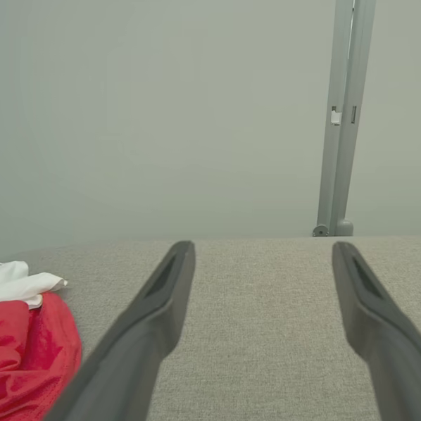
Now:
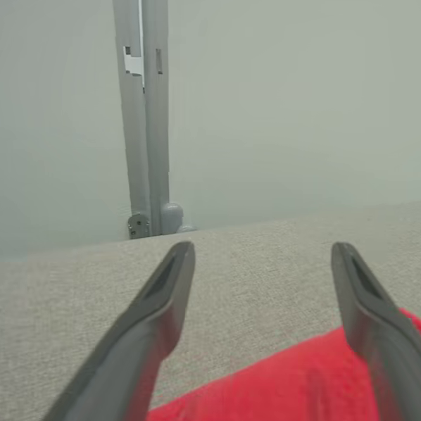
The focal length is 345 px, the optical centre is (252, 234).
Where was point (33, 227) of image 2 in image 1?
[250, 228]
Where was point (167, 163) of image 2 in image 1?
[348, 189]
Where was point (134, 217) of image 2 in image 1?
[318, 228]
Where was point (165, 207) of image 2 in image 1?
[341, 222]
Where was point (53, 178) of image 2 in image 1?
[269, 195]
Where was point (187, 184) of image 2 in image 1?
[360, 206]
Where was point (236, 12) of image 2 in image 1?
[417, 75]
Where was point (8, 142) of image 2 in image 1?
[248, 170]
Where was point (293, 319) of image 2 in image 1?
out of view
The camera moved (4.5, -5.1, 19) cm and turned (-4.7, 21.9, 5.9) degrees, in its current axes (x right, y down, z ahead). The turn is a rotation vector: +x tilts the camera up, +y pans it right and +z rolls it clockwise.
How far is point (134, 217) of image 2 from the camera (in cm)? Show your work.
Same point in image 1: (318, 228)
Lens distortion: small
Without the rotation = (318, 228) rotated by (4.7, -21.9, -5.9) degrees = (182, 199)
Disparity in x = 182 - 134 = 48 px
Pixels from centre = 182 - 252 = -70 px
Depth = (focal length * move right - pixels from centre * move ahead) / disparity = (345 * 4.5 - (-70) * 19) / 48 = (1552.5 - (-1330)) / 48 = 2882.5 / 48 = 60.1 cm
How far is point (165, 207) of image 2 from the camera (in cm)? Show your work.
Same point in image 1: (341, 222)
Lens distortion: small
Without the rotation = (341, 222) rotated by (4.7, -21.9, -5.9) degrees = (204, 192)
Disparity in x = 204 - 165 = 39 px
Pixels from centre = 204 - 252 = -48 px
Depth = (focal length * move right - pixels from centre * move ahead) / disparity = (345 * 4.5 - (-48) * 19) / 39 = (1552.5 - (-912)) / 39 = 2464.5 / 39 = 63.2 cm
